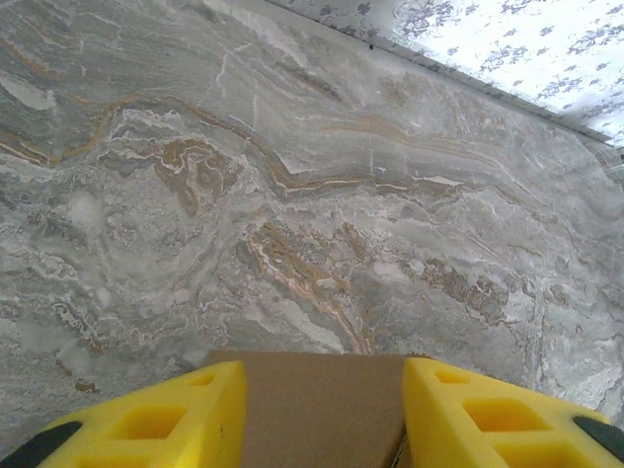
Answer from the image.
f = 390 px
The range from the camera to the surface at (139, 177) is 22.9 cm.
The distance between the lens and the surface at (32, 267) is 19.4 cm.
The camera sees the surface at (517, 24) at a depth of 36.1 cm.
The straight-line distance between the surface at (436, 205) and the surface at (32, 267) is 30.8 cm.
